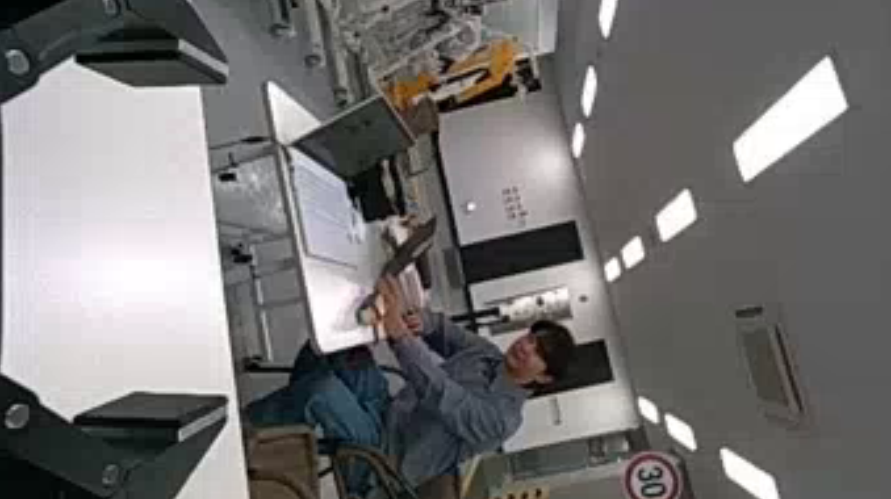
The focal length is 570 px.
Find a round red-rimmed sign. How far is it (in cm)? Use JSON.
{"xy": [653, 481], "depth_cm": 445.6}
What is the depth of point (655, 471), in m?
4.467
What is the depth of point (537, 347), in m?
1.887
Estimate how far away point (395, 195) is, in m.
1.761
